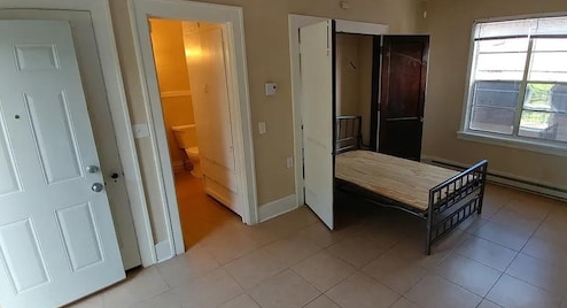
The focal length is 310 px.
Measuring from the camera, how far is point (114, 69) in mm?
2415

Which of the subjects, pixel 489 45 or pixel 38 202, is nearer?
pixel 38 202

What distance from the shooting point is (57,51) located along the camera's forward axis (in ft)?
7.01

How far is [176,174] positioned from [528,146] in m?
5.16

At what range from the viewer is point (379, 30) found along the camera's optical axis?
4.10 meters

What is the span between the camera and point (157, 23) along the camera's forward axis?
5026 mm

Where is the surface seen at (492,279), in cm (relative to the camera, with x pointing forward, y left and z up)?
(235, -167, -100)

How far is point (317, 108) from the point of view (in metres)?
3.20

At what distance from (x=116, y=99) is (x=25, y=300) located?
4.96 ft

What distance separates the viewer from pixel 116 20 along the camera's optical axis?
238 centimetres

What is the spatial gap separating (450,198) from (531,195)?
73.0 inches

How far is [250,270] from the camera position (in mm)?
2687

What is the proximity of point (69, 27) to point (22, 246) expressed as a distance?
1475 mm

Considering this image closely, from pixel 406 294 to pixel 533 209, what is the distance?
7.65ft

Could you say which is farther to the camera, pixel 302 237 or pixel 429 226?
pixel 302 237

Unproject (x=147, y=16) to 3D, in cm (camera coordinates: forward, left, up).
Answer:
(250, 101, 103)

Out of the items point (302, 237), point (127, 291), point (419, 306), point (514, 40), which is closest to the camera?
point (419, 306)

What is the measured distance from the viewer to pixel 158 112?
2659mm

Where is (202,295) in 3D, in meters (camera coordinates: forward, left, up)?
(2.43, 0.61, -1.09)

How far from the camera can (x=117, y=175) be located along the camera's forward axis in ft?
8.39

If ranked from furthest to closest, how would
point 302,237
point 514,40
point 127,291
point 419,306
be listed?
point 514,40 → point 302,237 → point 127,291 → point 419,306

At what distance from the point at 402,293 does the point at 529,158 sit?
119 inches

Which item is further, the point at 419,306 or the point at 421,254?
the point at 421,254
